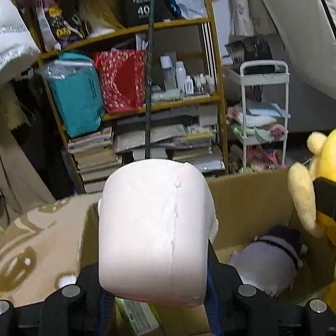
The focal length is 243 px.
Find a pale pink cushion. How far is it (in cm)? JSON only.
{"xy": [154, 229], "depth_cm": 8.1}
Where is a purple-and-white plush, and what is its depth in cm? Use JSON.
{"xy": [268, 261], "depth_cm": 21.0}
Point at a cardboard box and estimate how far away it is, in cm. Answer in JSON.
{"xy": [252, 198], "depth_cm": 25.2}
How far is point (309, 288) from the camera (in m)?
0.22
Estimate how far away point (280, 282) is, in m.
0.20
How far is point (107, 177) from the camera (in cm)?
105.6
